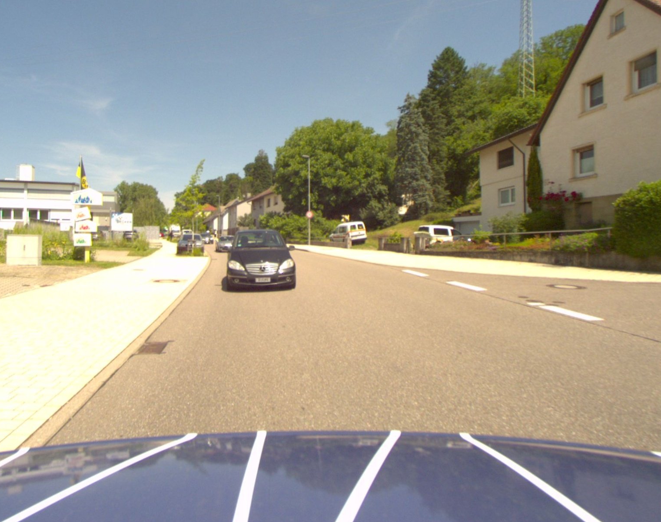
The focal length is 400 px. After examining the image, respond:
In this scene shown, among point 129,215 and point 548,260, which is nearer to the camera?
point 548,260

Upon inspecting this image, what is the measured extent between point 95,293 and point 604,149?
1987cm

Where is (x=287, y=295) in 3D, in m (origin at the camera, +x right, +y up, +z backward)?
(-1.18, -0.84, -9.97)

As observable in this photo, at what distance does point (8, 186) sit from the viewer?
3796 centimetres

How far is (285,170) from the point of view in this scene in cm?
4315

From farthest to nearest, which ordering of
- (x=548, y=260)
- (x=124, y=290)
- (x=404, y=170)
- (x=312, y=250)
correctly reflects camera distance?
1. (x=404, y=170)
2. (x=312, y=250)
3. (x=548, y=260)
4. (x=124, y=290)

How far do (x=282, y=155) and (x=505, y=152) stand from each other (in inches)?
916

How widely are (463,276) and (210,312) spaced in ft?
28.1

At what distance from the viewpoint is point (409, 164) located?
131 ft

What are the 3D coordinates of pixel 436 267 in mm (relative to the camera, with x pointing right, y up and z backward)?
(3739, -201, -15870)

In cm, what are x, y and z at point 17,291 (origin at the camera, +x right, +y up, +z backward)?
(-796, -82, -884)

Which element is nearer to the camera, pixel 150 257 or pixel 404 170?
pixel 150 257

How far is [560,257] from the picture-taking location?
50.5 ft

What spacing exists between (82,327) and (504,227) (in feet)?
56.6

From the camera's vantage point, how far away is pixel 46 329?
19.1 feet

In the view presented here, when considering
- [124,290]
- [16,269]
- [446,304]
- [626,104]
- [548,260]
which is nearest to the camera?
[446,304]

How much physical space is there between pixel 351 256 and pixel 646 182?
1243 centimetres

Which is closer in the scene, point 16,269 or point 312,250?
point 16,269

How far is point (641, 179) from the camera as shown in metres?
16.8

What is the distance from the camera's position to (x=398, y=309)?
27.6 ft

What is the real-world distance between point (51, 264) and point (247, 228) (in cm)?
4717

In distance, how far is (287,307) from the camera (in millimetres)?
8419

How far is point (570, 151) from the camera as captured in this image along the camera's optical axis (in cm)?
1989
